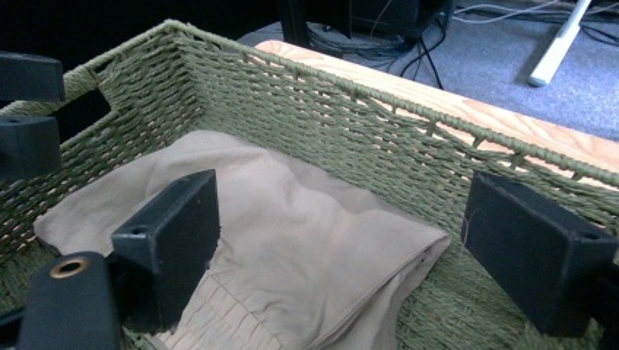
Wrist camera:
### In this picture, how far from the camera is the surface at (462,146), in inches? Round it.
7in

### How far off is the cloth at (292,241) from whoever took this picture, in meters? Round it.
0.26m

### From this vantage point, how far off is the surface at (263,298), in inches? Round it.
8in

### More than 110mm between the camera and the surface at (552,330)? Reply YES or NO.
NO

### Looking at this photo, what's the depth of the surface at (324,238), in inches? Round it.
10in

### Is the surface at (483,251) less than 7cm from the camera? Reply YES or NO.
NO

